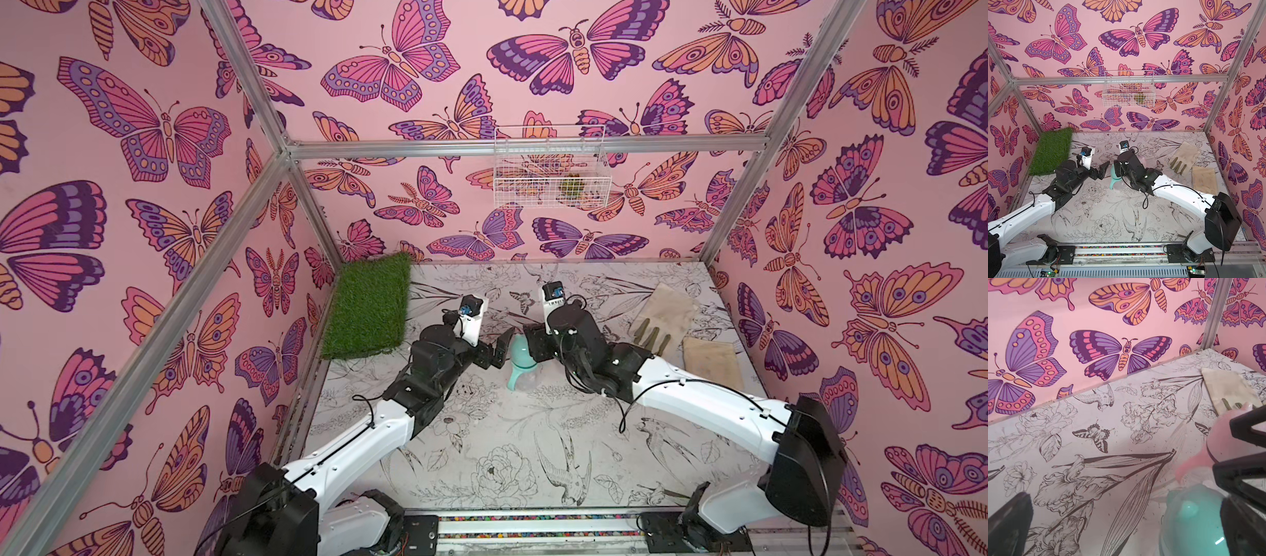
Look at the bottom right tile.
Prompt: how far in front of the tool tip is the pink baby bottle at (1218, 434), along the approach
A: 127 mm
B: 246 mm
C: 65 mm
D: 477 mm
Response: A: 127 mm

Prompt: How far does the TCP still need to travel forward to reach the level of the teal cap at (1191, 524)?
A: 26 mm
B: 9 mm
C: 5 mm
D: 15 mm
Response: A: 26 mm

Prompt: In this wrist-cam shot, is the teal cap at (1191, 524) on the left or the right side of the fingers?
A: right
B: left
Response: A: right

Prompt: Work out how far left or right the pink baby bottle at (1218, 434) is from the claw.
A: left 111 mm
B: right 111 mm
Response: B: right 111 mm

